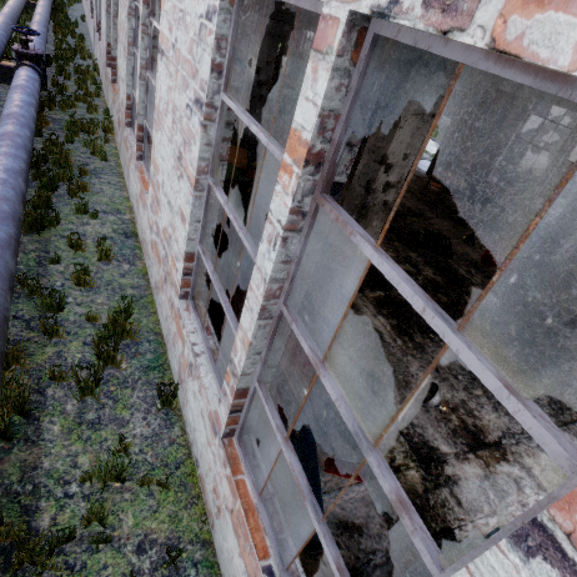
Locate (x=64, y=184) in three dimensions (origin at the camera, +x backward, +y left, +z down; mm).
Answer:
(-8650, 4853, -2226)

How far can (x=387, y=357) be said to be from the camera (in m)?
6.72

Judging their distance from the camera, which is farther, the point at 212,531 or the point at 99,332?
the point at 99,332

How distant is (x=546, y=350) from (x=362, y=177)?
18.0ft

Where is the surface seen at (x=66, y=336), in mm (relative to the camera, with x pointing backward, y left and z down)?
(-5328, 3025, 668)

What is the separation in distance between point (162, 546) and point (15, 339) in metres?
3.29

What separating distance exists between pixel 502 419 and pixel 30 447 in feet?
21.3

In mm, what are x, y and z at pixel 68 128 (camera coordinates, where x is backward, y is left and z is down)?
(-10987, 6008, -4328)

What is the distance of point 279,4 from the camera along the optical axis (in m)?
4.40

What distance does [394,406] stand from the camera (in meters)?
5.83

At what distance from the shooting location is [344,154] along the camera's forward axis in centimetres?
218

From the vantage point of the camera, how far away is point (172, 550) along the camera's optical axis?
3.62m

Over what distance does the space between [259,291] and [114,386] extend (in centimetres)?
323

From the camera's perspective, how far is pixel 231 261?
630cm

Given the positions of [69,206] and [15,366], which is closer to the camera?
[15,366]

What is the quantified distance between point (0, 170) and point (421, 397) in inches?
280

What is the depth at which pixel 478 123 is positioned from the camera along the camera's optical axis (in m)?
15.3

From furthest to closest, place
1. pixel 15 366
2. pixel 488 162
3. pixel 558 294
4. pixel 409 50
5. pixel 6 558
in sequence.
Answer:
pixel 488 162, pixel 558 294, pixel 409 50, pixel 15 366, pixel 6 558

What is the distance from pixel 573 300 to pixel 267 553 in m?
10.8

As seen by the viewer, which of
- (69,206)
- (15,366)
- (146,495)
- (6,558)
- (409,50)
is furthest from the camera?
(69,206)

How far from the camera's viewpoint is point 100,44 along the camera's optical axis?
15830 mm

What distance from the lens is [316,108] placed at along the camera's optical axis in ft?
6.57
